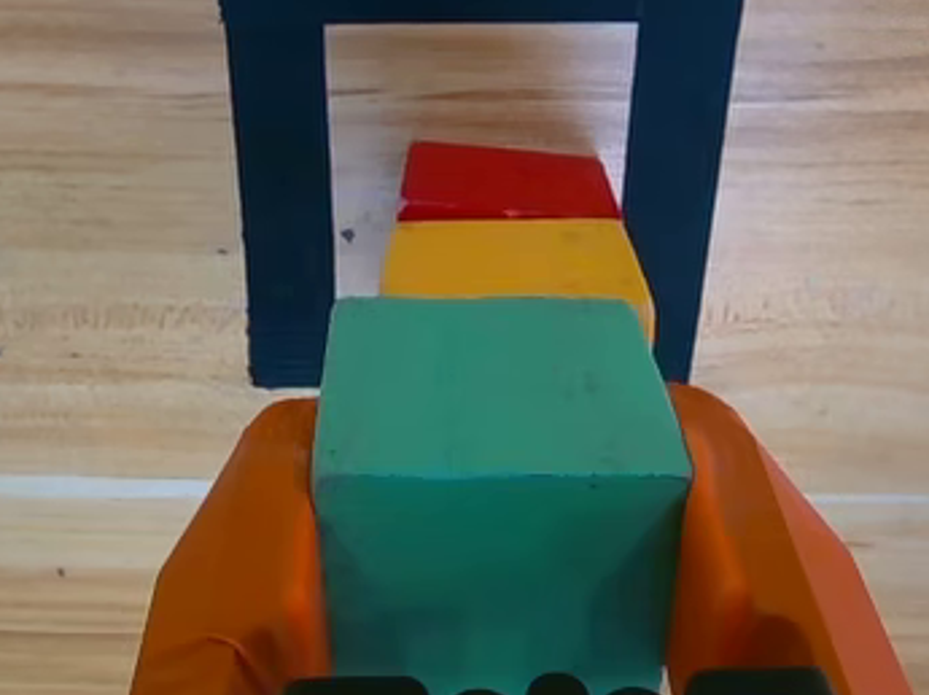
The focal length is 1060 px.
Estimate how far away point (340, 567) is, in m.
0.121
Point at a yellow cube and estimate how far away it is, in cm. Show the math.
Position in the image: (437, 257)
Endpoints: (394, 239), (644, 282)
Span in pixels = sqrt((644 - 394)^2 + (282 - 239)^2) = 254 px
Physical span ≈ 4.2 cm
Distance from the camera = focal length * physical span / span in pixels = 1060 * 4.2 / 254 = 17.5 cm
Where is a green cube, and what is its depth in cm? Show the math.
Position in the image: (504, 470)
Endpoints: (316, 503), (682, 503)
Span in pixels = 682 - 316 = 366 px
Physical span ≈ 4.0 cm
Distance from the camera = focal length * physical span / span in pixels = 1060 * 4.0 / 366 = 11.6 cm
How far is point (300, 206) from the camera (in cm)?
22.9
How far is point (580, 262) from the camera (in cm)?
16.7
